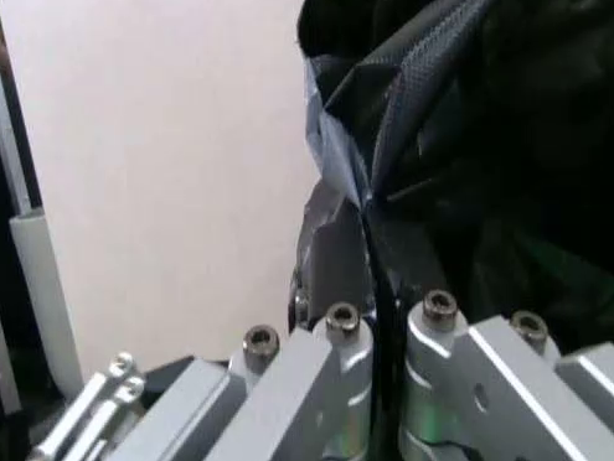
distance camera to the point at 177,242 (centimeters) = 48.0
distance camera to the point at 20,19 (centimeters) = 53.9
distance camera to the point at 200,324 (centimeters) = 48.5
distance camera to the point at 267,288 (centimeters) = 42.9
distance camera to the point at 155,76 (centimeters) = 45.2
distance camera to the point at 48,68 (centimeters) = 53.4
